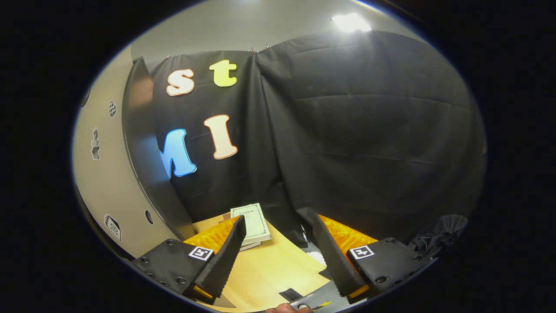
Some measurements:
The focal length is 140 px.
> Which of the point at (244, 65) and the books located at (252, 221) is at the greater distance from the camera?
The point at (244, 65)
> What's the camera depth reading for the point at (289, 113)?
812 mm
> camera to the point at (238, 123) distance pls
893 mm
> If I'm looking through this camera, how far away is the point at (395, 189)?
527 mm
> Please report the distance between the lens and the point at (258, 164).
946 mm
